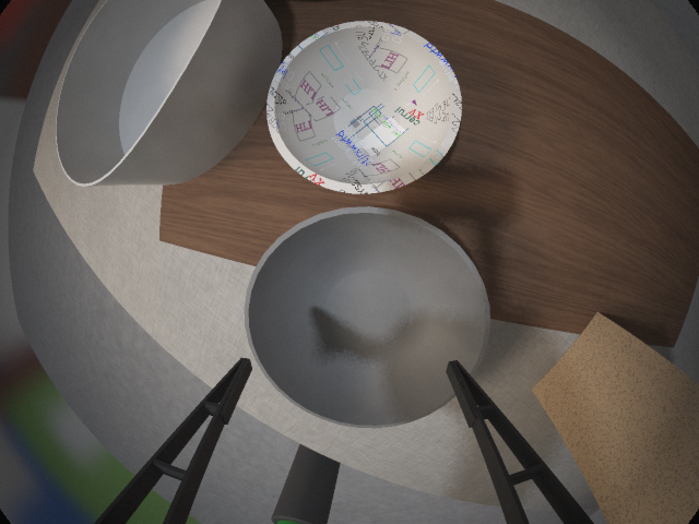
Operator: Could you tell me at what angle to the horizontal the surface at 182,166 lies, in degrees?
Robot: 90 degrees
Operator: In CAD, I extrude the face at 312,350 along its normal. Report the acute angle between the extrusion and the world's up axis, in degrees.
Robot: 42 degrees
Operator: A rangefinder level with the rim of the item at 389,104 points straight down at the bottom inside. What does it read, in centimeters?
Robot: 3.8 centimetres
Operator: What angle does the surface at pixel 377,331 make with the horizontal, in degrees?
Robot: 0 degrees
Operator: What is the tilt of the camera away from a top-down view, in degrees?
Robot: 15 degrees
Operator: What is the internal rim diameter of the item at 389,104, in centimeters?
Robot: 9.4 centimetres
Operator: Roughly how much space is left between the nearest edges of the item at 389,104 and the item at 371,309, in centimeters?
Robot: 0.7 centimetres
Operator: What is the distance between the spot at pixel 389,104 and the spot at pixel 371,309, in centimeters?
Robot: 13.8 centimetres
